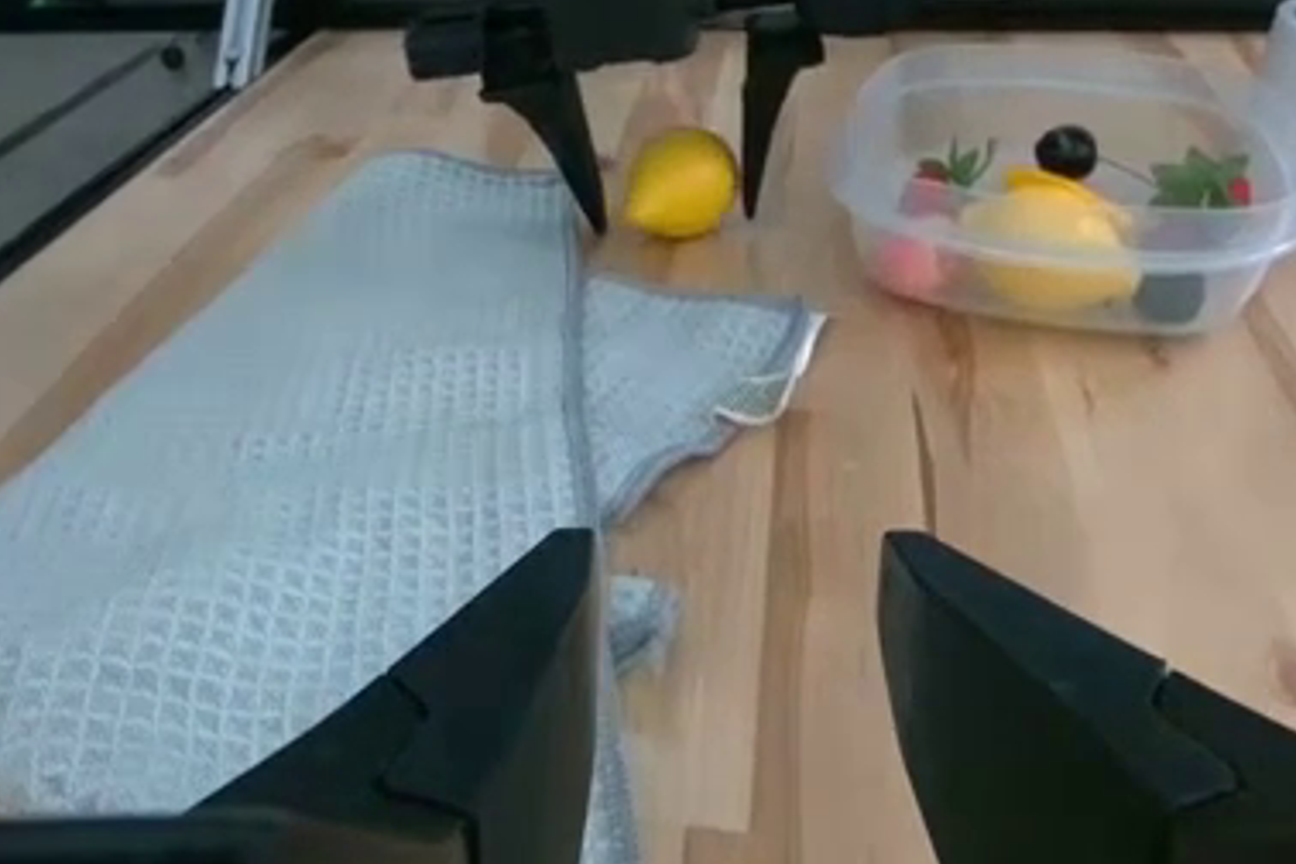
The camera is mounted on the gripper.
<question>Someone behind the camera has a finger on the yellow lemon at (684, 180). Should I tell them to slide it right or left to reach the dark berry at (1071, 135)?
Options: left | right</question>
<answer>right</answer>
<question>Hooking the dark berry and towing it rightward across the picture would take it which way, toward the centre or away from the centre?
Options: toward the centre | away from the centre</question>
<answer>away from the centre</answer>
